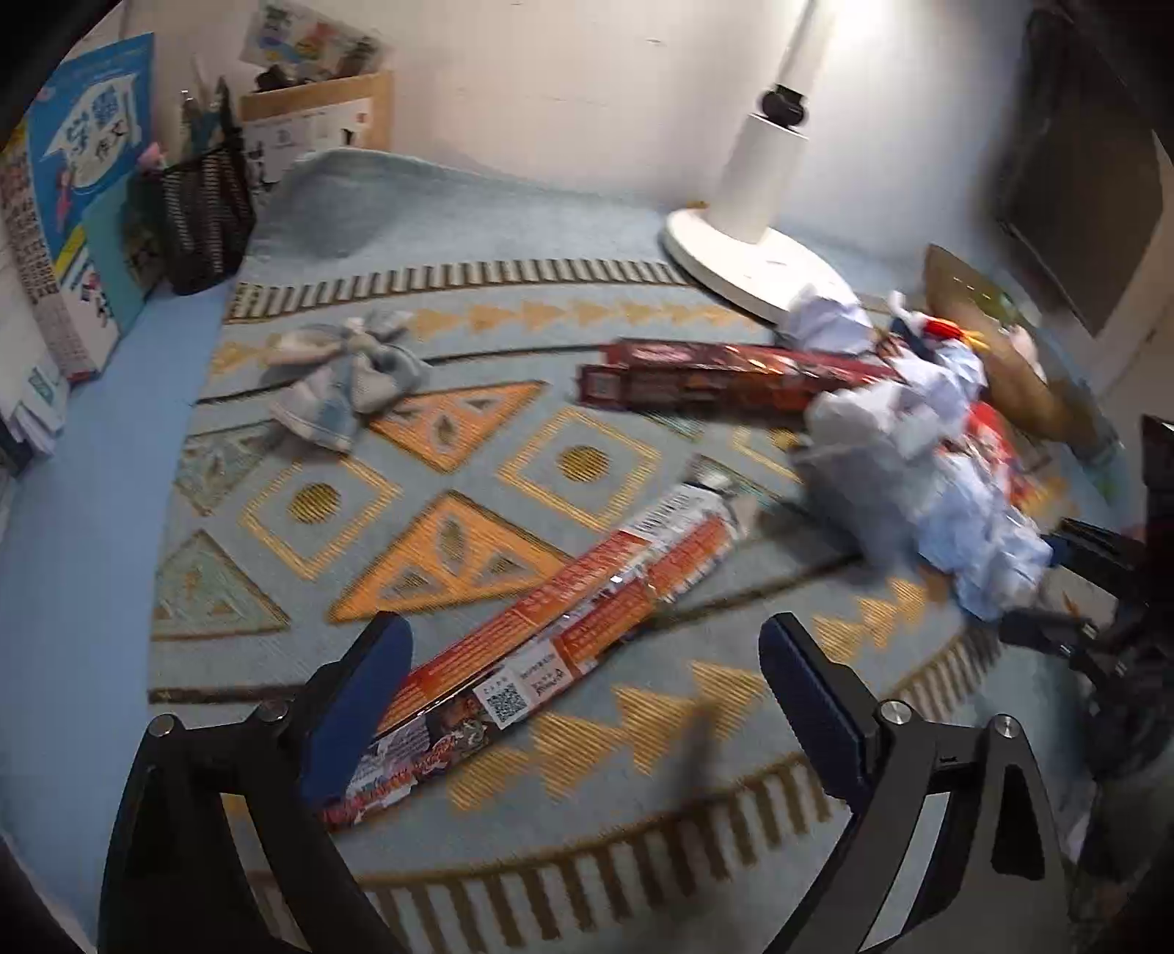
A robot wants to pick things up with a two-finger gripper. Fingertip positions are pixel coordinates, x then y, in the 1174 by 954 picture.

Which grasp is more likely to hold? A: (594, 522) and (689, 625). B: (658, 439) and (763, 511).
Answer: A

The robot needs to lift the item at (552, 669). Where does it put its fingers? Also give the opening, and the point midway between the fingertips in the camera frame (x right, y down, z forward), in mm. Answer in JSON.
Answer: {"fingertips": [[546, 547], [669, 649]], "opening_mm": 51, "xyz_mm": [8, 34, 137]}

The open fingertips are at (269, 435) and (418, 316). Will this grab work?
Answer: Yes

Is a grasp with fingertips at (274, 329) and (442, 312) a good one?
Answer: No

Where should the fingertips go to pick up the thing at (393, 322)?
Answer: [[262, 370], [431, 391]]

